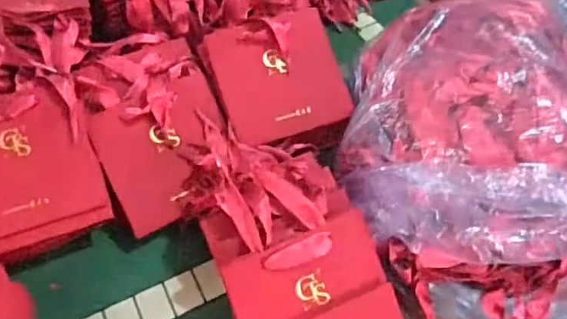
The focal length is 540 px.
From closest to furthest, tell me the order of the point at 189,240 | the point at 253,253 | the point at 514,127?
1. the point at 253,253
2. the point at 514,127
3. the point at 189,240

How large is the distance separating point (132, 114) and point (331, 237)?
24.6 cm

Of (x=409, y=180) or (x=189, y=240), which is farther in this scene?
(x=189, y=240)

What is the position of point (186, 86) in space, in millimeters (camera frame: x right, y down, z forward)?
(-109, -82, 594)

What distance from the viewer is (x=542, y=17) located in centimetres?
61.6

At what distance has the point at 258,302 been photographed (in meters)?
0.471

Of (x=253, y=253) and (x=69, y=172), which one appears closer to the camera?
(x=253, y=253)

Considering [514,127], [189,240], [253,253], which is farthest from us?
[189,240]

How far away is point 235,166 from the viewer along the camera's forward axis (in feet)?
1.859

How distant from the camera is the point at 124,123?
1.839ft

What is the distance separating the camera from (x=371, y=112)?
0.555 m

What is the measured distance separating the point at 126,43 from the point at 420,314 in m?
0.435

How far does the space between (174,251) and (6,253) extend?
0.163 meters

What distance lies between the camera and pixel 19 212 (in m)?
0.519

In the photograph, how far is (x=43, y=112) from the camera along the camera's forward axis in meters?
0.532

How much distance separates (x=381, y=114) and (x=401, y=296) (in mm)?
179

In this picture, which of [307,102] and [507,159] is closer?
[507,159]

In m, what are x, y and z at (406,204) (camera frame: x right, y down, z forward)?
(0.110, 0.040, 0.488)

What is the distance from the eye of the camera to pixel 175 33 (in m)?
0.687

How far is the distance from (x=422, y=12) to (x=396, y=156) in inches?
7.96

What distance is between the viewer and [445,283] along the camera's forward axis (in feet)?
1.739

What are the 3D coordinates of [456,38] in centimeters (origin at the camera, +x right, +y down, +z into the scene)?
(18.6, -13.0, 57.5)

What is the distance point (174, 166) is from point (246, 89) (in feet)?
0.384
